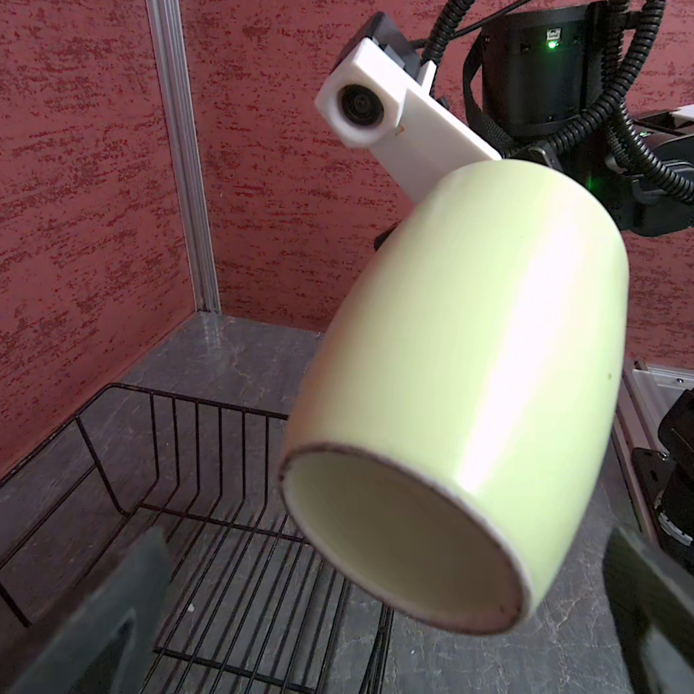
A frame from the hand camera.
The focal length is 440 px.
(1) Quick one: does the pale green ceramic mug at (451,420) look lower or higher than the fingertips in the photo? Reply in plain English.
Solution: The pale green ceramic mug at (451,420) is higher in the photo.
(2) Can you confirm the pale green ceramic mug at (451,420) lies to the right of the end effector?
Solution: Yes
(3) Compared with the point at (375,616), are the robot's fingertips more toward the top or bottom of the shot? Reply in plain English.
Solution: The robot's fingertips are closer to the top edge than the point at (375,616).
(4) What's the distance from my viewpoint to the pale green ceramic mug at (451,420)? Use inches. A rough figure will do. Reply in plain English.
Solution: The depth is 3 in.
